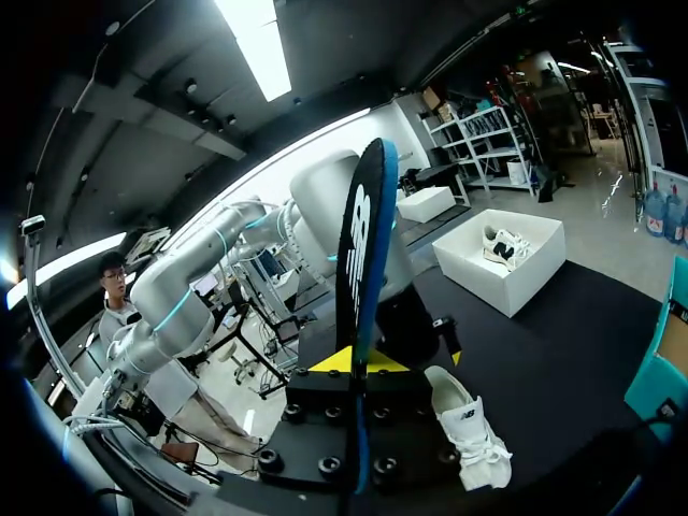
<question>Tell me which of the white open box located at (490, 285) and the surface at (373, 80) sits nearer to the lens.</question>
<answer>white open box located at (490, 285)</answer>
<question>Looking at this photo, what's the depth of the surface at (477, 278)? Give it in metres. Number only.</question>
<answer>0.579</answer>
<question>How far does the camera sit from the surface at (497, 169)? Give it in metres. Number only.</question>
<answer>3.446</answer>
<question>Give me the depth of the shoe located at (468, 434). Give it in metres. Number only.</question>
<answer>0.241</answer>
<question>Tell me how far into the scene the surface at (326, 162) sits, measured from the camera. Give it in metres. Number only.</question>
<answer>0.229</answer>
